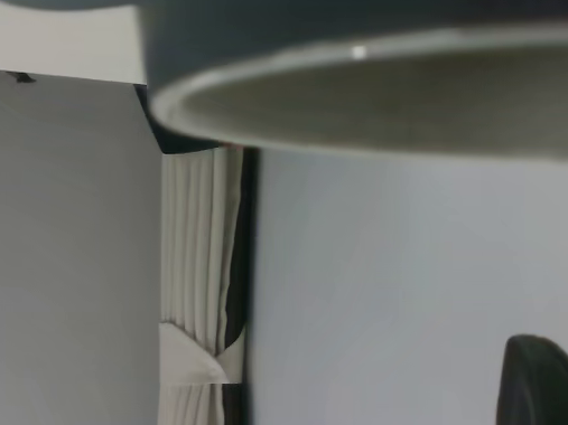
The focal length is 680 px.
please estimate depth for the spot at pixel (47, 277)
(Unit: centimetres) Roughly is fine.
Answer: 124 centimetres
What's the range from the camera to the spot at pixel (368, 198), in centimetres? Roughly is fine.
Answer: 71 centimetres
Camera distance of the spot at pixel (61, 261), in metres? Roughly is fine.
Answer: 1.25 metres
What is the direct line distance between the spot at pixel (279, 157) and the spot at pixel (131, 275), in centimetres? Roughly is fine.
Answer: 42 centimetres
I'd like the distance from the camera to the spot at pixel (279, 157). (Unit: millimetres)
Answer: 1034 millimetres
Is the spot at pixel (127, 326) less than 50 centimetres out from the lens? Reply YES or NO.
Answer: NO
